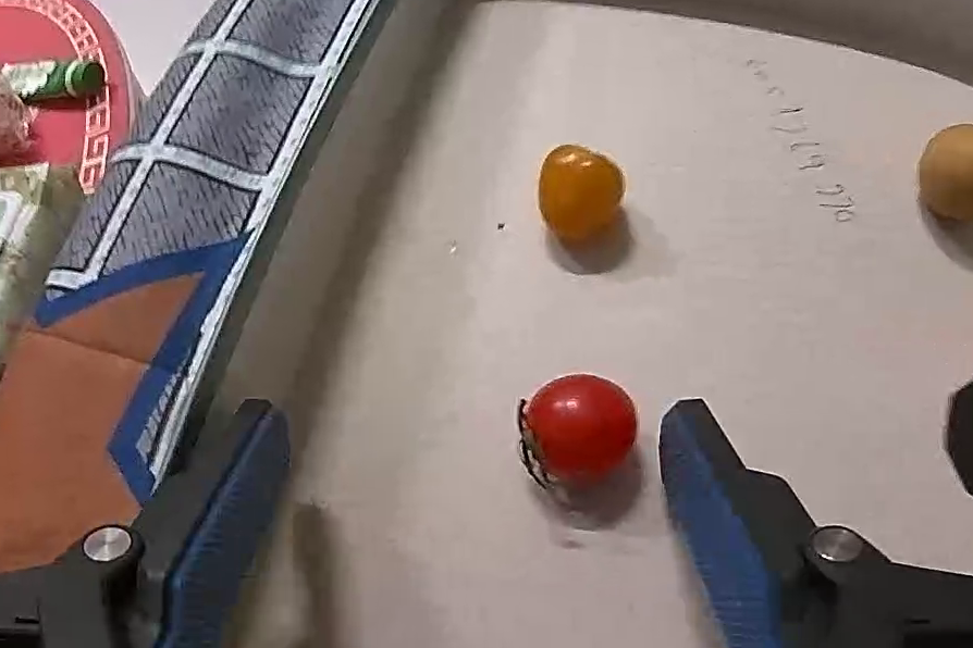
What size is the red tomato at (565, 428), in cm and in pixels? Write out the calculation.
Physical size ≈ 2.1 cm
Edge pixels: (520, 430), (636, 426)
Size in the image = √((636 − 520)² + (430 − 426)²) = 116 px
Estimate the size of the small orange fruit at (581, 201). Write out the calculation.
Physical size ≈ 2.1 cm
Edge pixels: (581, 146), (581, 241)
Size in the image = 241 − 146 = 95 px
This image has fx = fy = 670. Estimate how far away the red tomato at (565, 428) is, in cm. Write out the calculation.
Distance = focal length × physical size / size in the image = 670 × 2.1 / 116 = 12.1 cm
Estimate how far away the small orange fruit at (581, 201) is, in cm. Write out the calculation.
Distance = focal length × physical size / size in the image = 670 × 2.1 / 95 = 14.8 cm
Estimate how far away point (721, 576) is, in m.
0.083
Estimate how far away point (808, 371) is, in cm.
13.3
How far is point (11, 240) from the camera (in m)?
0.340
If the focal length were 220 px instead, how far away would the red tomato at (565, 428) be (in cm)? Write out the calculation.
Distance = focal length × physical size / size in the image = 220 × 2.1 / 116 = 4.0 cm
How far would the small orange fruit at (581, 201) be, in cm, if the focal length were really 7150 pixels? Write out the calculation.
Distance = focal length × physical size / size in the image = 7150 × 2.1 / 95 = 158.1 cm
